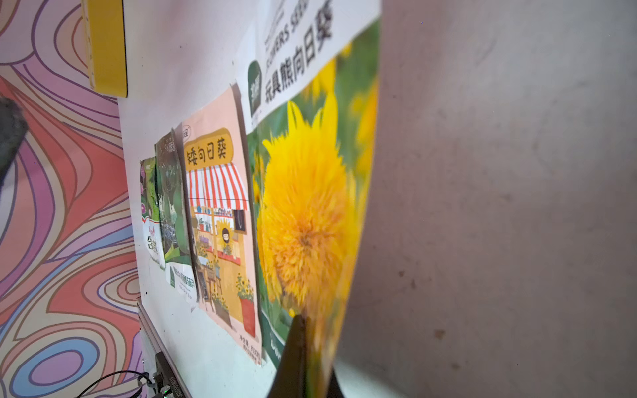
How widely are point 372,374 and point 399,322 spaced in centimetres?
2.9

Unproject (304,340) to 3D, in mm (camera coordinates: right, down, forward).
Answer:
(-1, 47, 79)

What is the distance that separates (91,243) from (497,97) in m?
0.692

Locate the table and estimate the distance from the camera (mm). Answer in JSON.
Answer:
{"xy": [500, 172], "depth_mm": 59}

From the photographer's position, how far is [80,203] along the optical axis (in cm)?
47.6

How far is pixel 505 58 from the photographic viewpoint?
0.182 ft

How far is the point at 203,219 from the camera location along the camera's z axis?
201mm

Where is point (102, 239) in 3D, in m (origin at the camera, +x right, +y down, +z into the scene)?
(-0.465, 0.086, 0.504)

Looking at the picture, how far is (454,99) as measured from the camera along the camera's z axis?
0.208 ft

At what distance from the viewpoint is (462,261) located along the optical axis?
0.222ft

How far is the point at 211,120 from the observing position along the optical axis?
0.170 m

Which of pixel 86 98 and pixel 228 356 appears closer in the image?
pixel 228 356

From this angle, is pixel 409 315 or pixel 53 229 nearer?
pixel 409 315

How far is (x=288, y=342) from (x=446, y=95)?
0.286 feet

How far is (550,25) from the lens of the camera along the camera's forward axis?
0.164ft

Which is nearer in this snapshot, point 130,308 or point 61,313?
point 61,313

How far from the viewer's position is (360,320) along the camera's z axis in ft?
0.316

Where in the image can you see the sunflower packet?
(310, 207)

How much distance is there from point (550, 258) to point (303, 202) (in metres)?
0.072
